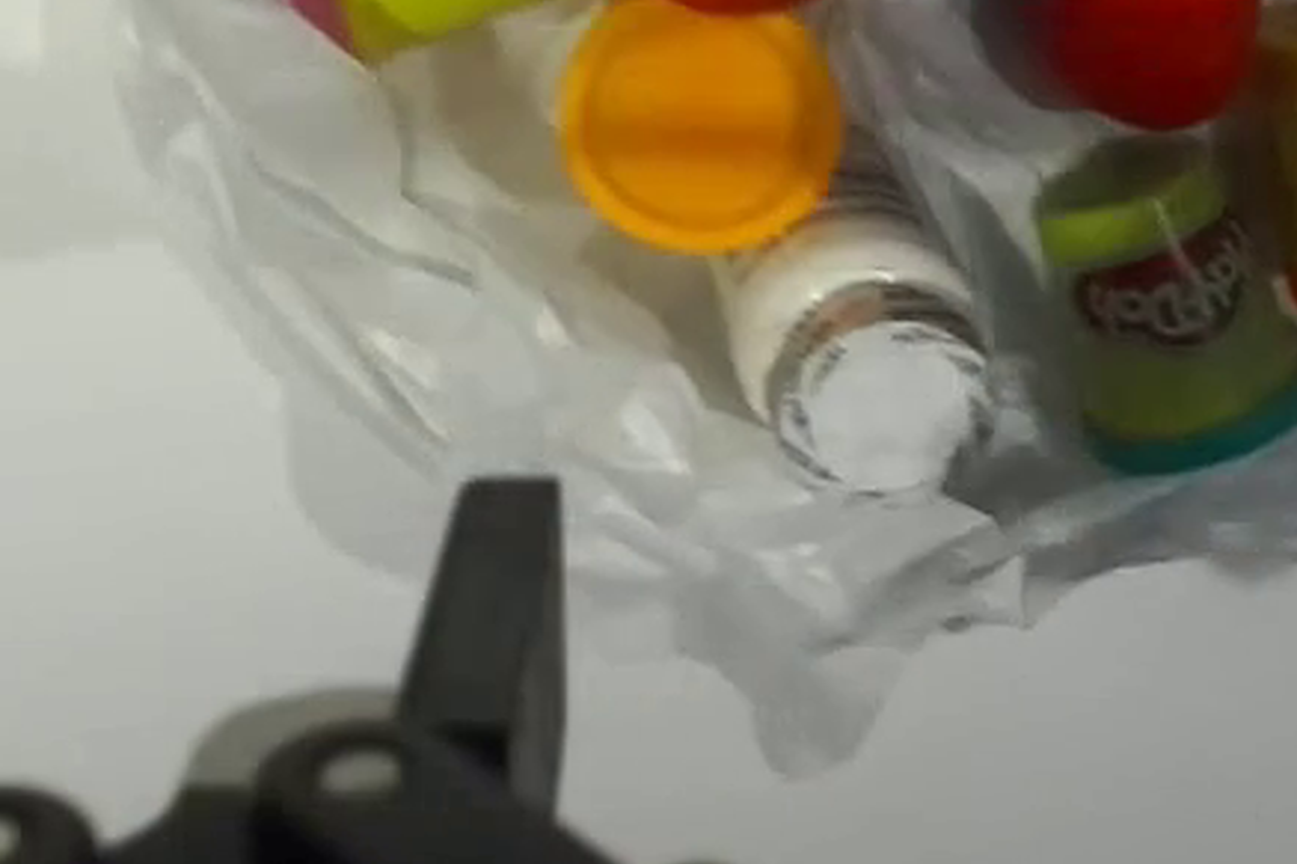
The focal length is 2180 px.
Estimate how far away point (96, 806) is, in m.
0.517
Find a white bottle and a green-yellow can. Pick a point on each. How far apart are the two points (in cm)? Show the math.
White bottle: pixel (844, 307), depth ≈ 37.8 cm
Green-yellow can: pixel (1200, 387), depth ≈ 43.1 cm
Offset across the image ≈ 7.5 cm
Depth offset = 43.1 - 37.8 = 5.3 cm
Distance = sqrt(offset across the image^2 + depth offset^2) = sqrt(7.5^2 + 5.3^2) = 9.2 cm
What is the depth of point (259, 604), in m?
0.495
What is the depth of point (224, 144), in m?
0.380
